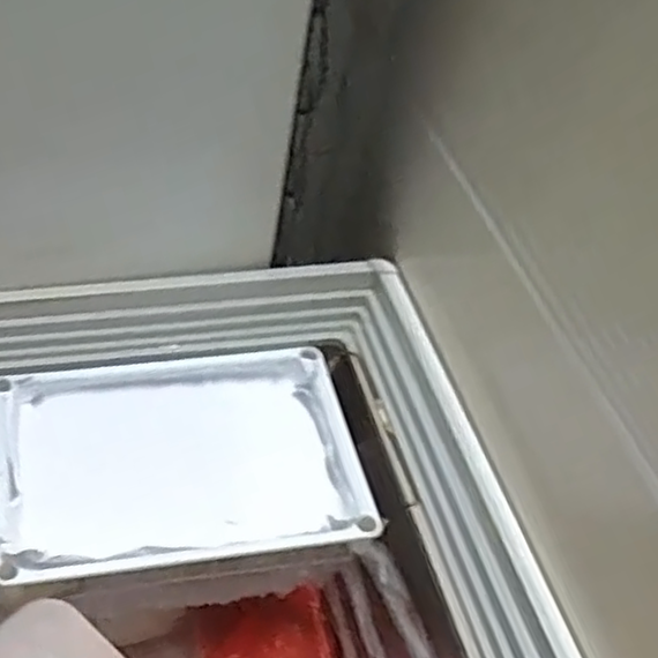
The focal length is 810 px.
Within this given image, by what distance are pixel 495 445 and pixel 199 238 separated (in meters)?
0.399

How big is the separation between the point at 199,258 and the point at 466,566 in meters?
0.453

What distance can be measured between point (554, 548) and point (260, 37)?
1.917 ft

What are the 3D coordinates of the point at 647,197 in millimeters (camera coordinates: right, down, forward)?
(311, -123, 930)

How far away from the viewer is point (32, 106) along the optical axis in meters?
0.789

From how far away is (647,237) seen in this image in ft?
3.062

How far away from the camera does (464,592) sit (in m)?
0.851

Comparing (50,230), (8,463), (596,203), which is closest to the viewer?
(8,463)

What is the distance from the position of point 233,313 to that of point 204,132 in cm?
20.0

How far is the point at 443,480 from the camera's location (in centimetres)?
95.3

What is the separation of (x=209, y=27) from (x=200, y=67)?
36 mm

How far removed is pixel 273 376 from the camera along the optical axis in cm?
93.8

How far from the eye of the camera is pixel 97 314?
898 millimetres

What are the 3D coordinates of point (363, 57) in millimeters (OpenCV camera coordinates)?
(38, -394, 1320)

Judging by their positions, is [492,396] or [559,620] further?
[492,396]

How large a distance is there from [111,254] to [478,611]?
1.798 feet

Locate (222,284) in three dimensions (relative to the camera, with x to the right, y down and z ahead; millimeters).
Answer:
(-125, -49, 943)

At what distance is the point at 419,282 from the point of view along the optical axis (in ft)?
3.216

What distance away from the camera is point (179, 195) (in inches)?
35.20

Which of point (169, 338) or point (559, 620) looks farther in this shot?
point (169, 338)

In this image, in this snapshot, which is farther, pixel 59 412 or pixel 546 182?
pixel 546 182

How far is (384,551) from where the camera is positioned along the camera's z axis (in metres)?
0.884

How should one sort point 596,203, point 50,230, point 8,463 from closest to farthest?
point 8,463
point 50,230
point 596,203
